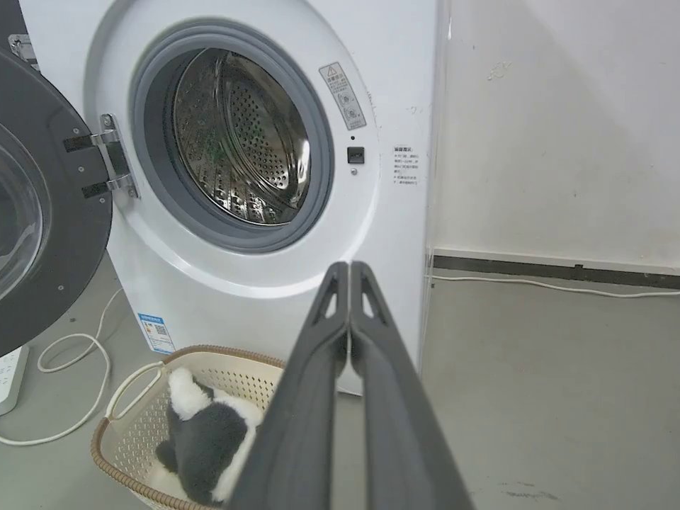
(1) Between point (x=75, y=319) and point (x=464, y=101), what's closest to the camera? Answer in JSON.
Solution: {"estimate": "point (x=464, y=101)"}
(2) Which of these is closer to the viewer: point (x=140, y=468) or point (x=635, y=18)? Answer in JSON.
Solution: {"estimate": "point (x=140, y=468)"}
(3) does the camera sit more than 50 cm from point (x=496, y=19)
Answer in JSON.
Solution: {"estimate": true}
(4) What depth does the camera see point (x=404, y=135) at, in centimetres? Answer in JSON.
Solution: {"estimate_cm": 43}
(5) Checking: how far is point (x=268, y=142) from my camera right now, in centimetres? Answer in JSON.
Solution: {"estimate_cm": 84}
(6) For the log: distance between point (x=140, y=468) and point (x=635, y=18), in centimetres? Answer in JSON.
Solution: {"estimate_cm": 124}
(7) Tell me the distance between point (x=496, y=19) and point (x=464, y=101). (Unit: centimetres) Answer in JSON.
Solution: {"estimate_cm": 17}
